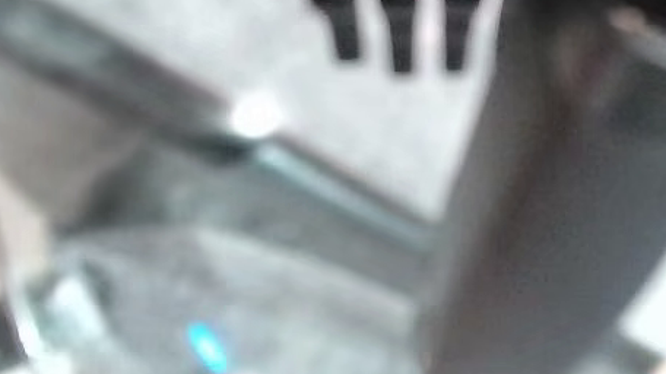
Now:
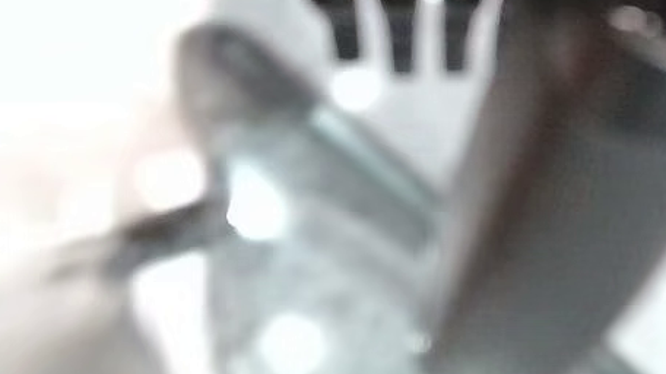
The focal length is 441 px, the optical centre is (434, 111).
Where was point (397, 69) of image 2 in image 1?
on the gripper
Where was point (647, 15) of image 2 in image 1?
on the gripper
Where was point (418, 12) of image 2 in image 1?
on the gripper
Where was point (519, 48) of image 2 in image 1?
on the gripper
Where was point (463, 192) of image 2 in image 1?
on the gripper
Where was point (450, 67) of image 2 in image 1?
on the gripper
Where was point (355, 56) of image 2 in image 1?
on the gripper
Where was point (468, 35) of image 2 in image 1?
on the gripper
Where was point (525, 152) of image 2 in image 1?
on the gripper
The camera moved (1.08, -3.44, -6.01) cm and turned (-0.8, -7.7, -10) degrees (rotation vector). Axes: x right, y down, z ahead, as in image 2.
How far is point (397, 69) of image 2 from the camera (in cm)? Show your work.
Same point in image 1: it moves with the camera, so can't triangulate
Depth by eye ≈ 15.3 cm
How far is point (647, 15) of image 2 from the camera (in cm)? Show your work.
Same point in image 1: it moves with the camera, so can't triangulate
Depth by eye ≈ 5.3 cm
